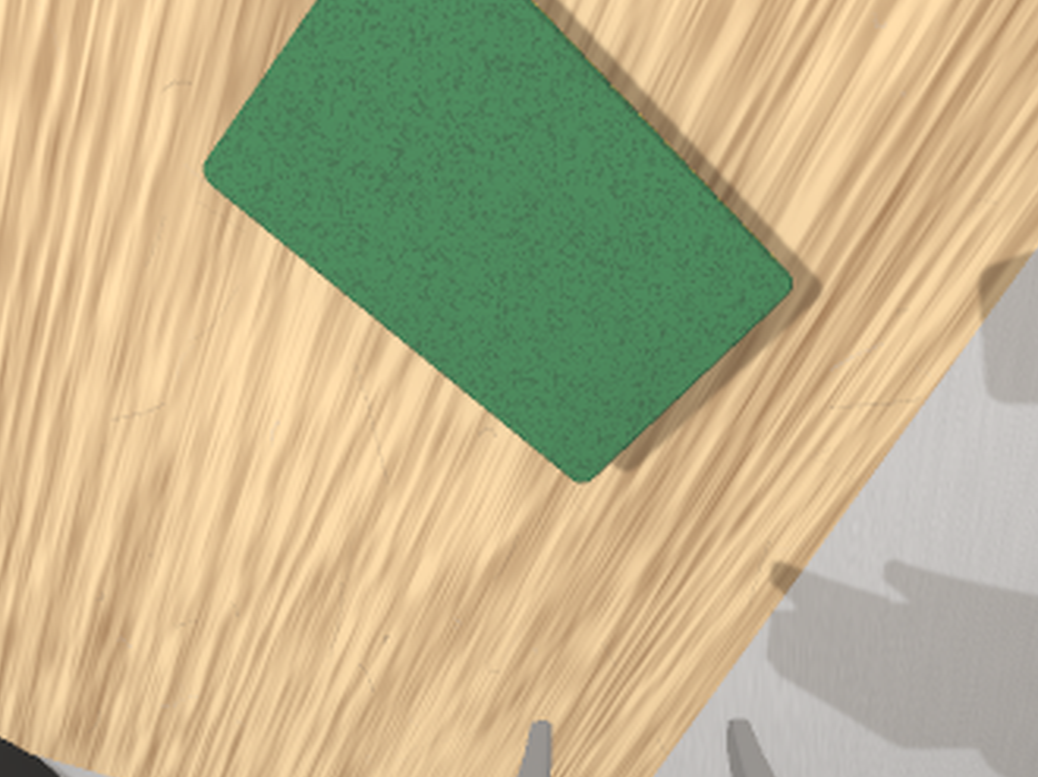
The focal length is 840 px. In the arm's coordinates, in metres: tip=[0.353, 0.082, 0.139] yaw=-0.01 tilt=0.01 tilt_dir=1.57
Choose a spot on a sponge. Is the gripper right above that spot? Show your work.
Sponge: pixel (492, 196)
Going straight down, the gripper lands at: (613, 442)
Error right in the image ≈ -0.029 m
Error up in the image ≈ 0.071 m
Image right, in the arm's axes = (cos(yaw), sin(yaw)) = (cos(-0.01), sin(-0.01)) = (1.000, -0.010)
Image up, in the arm's axes = (-sin(yaw), cos(yaw)) = (0.010, 1.000)
Move = error right × image right + error up × image up = -0.029 × (1.000, -0.010) + 0.071 × (0.010, 1.000) = (-0.028, 0.071) m
New position = tip + move = (0.353, 0.082) + (-0.028, 0.071) = (0.325, 0.153) m
Length of the move = √((-0.028)² + 0.071²) = 0.076 m
Lined up (within 0.02 m)? 0.076 ≥ 0.02, so no
